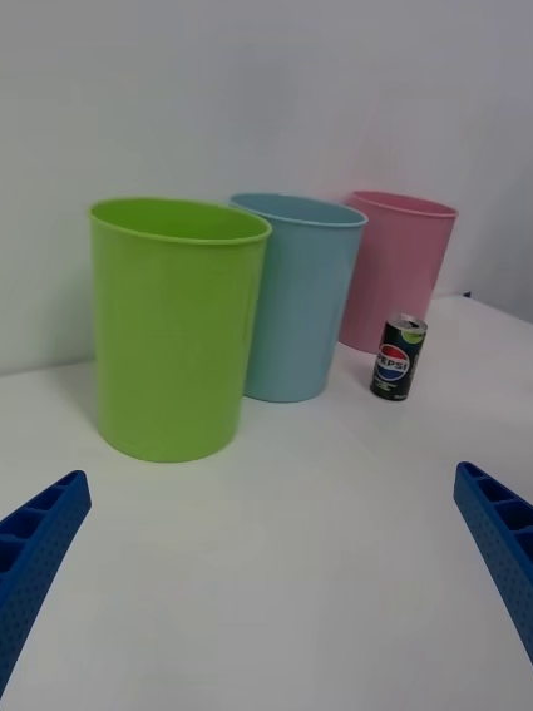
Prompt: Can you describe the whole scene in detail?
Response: Three open, tapered bins in green, light blue and pink stand in a row on a white surface beside a pale wall. A dark Pepsi can stands upright in front of the pink one. Two blue gripper fingers reach in from the left and right edges.

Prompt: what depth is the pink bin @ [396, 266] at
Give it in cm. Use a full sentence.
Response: The distance from the camera to the pink bin @ [396, 266] is 65.9 cm.

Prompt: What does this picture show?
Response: It shows a gripper's view of three colourful bins and a soda can on a white surface.

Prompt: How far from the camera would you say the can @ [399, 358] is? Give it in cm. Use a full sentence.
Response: From the lens, the can @ [399, 358] is about 57.9 cm away.

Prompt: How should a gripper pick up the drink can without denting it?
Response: Grip its sides gently, keeping it upright.

